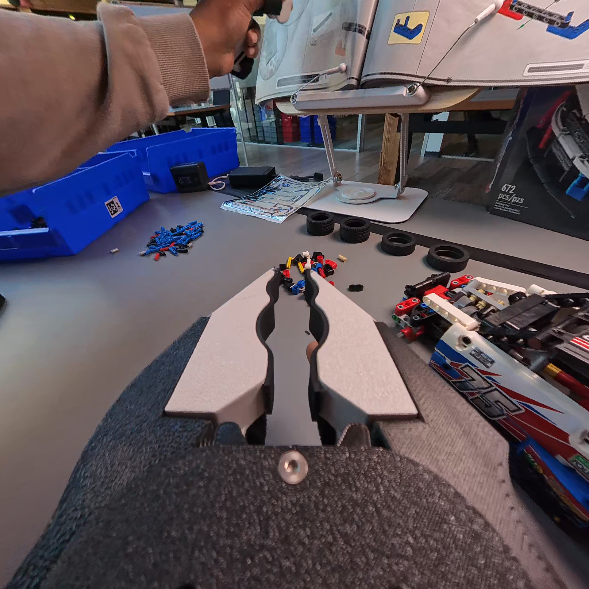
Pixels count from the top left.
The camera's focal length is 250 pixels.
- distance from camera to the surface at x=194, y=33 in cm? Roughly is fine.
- 29 centimeters
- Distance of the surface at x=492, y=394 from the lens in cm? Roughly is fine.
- 14 centimeters
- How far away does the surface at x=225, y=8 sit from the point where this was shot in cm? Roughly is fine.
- 29 centimeters
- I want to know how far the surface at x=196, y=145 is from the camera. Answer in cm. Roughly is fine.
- 63 centimeters
